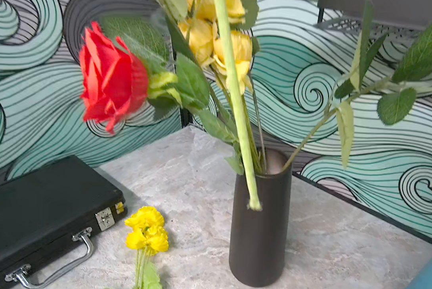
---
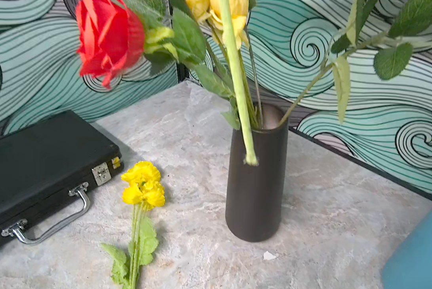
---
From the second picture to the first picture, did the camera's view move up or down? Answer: Up
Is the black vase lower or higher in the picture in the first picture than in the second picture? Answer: Lower
